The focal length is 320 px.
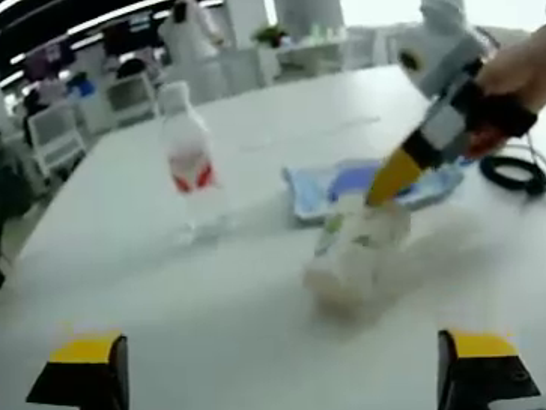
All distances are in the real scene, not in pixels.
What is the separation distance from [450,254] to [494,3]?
2.953m

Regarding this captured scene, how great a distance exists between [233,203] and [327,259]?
222 millimetres

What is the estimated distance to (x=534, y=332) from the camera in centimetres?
17.2

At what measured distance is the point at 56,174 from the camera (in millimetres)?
2675

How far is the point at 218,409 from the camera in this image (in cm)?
18.9

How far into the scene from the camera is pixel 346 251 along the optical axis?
0.771 ft

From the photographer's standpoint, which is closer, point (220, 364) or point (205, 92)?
point (220, 364)

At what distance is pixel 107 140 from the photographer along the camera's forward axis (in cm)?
98.0

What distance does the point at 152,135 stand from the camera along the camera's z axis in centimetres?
86.7

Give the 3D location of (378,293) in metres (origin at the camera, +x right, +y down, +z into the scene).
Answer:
(0.089, 0.075, 0.255)

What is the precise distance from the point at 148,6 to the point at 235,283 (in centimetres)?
589.2

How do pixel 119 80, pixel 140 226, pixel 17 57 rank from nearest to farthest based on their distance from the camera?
pixel 140 226 → pixel 119 80 → pixel 17 57

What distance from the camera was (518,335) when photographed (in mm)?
177

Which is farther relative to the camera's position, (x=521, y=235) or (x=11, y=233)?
(x=11, y=233)

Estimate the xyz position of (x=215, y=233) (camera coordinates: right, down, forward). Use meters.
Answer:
(-0.068, 0.034, 0.375)

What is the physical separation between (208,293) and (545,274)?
1.071 ft

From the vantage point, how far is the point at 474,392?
6.2 cm

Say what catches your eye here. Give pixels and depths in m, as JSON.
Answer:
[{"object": "cup", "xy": [358, 256], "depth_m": 0.235}, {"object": "bench", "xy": [257, 343], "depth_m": 0.236}]
